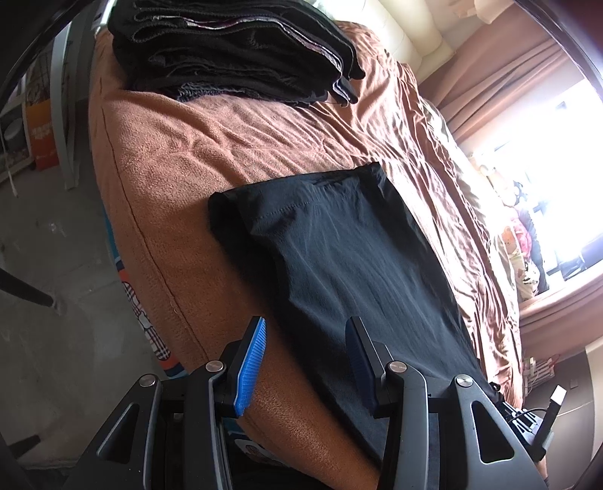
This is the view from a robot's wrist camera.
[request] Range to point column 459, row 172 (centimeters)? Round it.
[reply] 76
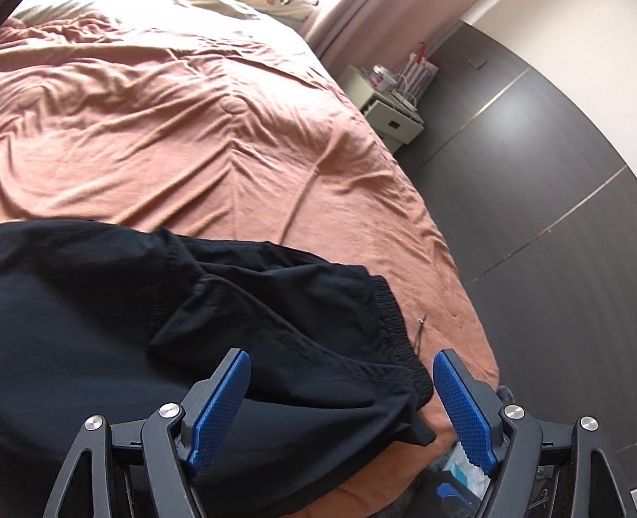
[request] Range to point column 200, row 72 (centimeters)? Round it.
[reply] 45
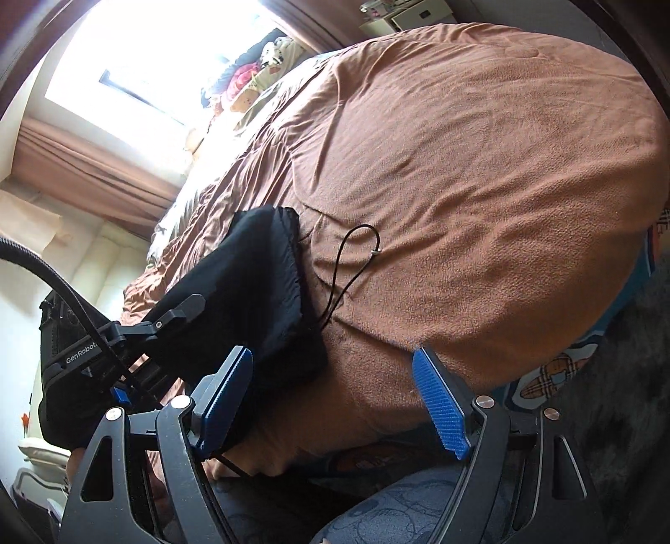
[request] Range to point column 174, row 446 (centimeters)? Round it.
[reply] 5
